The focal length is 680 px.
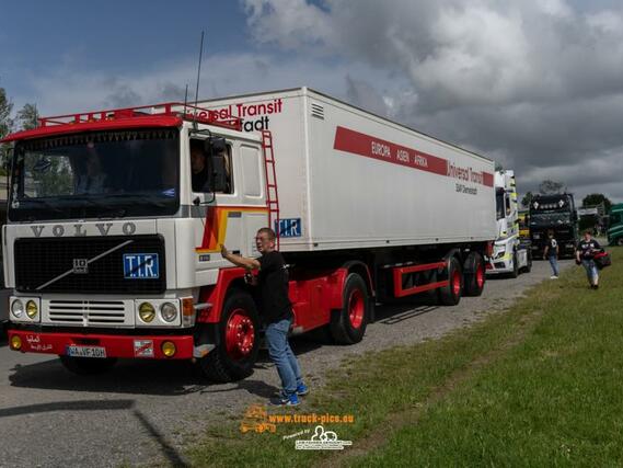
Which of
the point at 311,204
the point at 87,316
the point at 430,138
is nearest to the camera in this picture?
the point at 87,316

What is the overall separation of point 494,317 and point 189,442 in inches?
339

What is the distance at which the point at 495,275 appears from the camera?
2439cm

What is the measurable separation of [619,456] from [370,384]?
3128 mm

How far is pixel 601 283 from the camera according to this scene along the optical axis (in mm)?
17811

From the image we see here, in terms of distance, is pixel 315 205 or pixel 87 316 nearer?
pixel 87 316

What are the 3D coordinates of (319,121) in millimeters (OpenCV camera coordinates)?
(102, -1515, 9075)

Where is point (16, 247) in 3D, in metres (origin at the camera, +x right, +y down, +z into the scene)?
(-3.22, 0.14, 7.32)

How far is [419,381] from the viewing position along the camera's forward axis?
289 inches

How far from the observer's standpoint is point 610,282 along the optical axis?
17879 millimetres

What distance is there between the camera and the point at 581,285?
17.6 metres

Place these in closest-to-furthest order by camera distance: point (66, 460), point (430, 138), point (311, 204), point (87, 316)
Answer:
point (66, 460) → point (87, 316) → point (311, 204) → point (430, 138)

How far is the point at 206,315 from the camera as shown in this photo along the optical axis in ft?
23.1

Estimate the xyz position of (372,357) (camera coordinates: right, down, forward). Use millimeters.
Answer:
(830, 1677, 9177)

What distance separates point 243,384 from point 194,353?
3.62ft

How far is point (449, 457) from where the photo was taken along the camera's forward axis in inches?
189

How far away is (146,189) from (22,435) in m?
2.58

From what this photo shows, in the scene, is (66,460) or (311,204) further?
(311,204)

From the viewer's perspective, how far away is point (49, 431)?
6012mm

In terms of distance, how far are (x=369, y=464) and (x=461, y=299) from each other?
483 inches

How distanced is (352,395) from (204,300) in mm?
1841

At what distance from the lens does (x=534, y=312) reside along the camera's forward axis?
1303 cm

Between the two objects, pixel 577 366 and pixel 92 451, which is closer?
pixel 92 451
